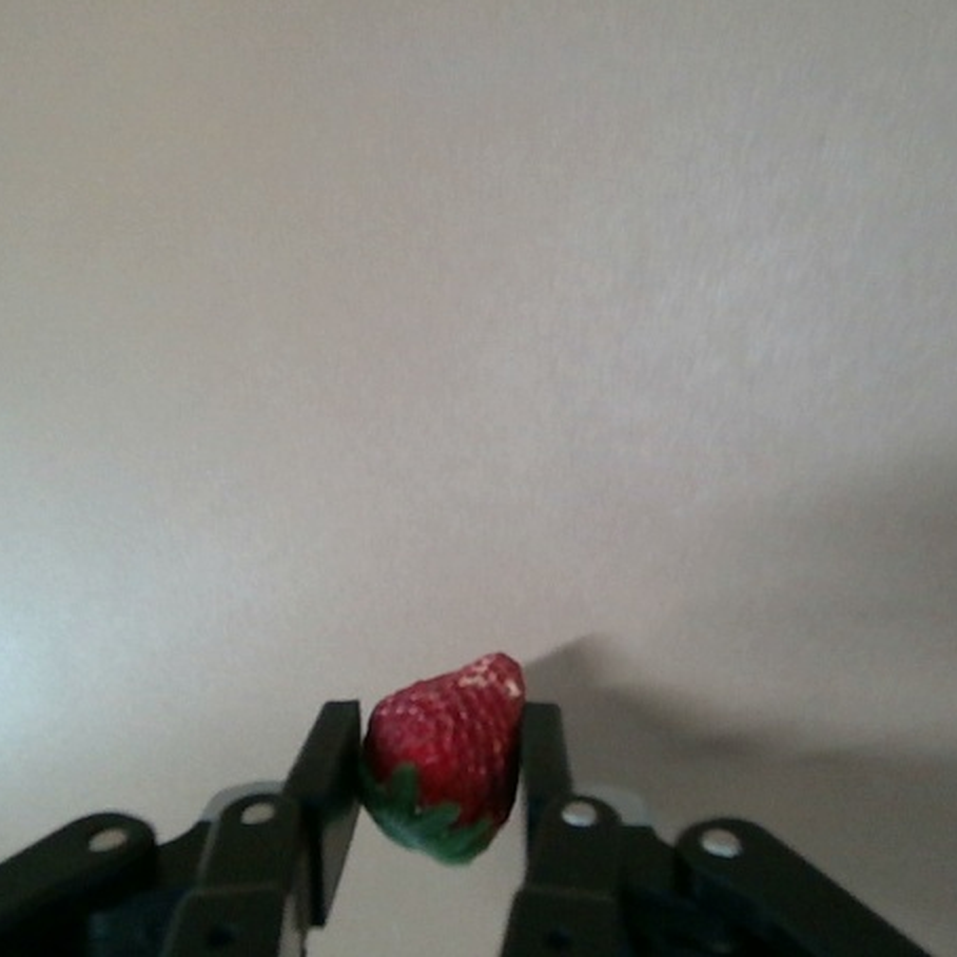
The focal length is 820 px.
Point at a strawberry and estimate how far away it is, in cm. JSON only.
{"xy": [443, 736], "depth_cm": 14.2}
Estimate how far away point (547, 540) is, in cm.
18.2
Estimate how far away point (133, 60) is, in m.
0.240
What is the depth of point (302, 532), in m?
0.219
